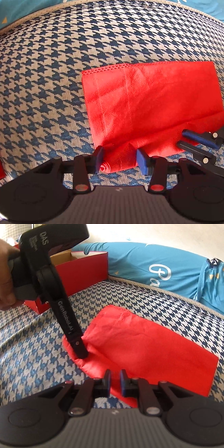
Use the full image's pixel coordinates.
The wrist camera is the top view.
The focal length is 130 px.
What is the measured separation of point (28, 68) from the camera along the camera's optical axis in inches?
5.77

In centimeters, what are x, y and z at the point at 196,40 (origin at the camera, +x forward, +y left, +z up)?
(19.8, -17.7, 15.7)

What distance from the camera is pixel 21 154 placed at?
12.6 centimetres

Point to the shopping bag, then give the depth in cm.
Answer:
(149, 103), 15.1 cm

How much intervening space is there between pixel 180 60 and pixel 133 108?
12.4 centimetres

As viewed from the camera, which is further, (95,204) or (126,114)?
(126,114)

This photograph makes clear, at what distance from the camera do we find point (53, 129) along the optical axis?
13.9 cm

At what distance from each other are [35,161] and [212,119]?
0.25 metres

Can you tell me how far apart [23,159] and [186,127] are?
0.21 meters

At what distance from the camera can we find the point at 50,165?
0.272 ft

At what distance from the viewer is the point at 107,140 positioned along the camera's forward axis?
144 millimetres

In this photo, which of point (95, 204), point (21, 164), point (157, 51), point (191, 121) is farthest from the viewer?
point (157, 51)

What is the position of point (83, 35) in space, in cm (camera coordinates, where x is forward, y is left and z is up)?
(16.4, 4.4, 11.4)

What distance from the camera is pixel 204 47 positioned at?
0.20 m

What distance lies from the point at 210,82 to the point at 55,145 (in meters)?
0.24

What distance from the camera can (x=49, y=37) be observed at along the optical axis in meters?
0.16

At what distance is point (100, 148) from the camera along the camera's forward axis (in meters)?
0.13
